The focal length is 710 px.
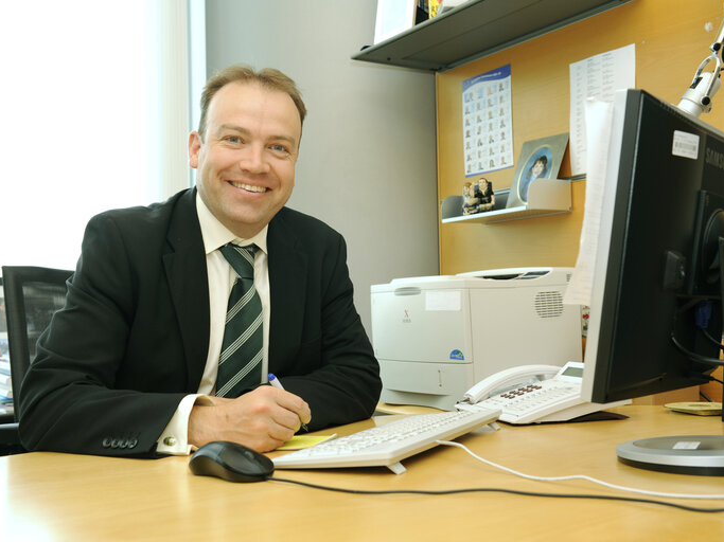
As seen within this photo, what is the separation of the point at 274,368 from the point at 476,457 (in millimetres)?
665

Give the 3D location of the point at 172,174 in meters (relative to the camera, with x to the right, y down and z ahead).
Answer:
(-0.69, -0.35, 2.60)

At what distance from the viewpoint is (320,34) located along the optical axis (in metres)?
2.82

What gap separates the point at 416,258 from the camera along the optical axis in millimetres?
3007

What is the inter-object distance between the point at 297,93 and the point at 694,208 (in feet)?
3.45

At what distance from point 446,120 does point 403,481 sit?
7.43ft

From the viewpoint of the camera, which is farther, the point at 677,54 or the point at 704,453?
the point at 677,54

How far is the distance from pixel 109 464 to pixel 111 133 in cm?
171

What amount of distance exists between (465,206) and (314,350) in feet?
3.86

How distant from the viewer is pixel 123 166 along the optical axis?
2.54 meters

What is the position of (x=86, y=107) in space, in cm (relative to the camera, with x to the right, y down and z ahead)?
(-96, -57, 249)

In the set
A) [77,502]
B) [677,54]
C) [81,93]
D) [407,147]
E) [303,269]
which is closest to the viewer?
[77,502]

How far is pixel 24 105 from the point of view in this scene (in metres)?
2.39

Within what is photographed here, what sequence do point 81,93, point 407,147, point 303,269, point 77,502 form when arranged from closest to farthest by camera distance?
1. point 77,502
2. point 303,269
3. point 81,93
4. point 407,147

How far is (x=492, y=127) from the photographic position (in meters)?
2.70

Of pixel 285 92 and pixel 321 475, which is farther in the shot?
pixel 285 92

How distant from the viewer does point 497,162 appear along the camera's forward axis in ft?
8.77

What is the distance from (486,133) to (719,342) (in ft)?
5.96

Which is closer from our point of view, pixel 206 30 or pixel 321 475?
pixel 321 475

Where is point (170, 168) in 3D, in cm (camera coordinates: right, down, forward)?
(-70, -37, 260)

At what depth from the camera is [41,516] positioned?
0.80 metres

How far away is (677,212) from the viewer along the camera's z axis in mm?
908

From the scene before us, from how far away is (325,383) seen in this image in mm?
1454
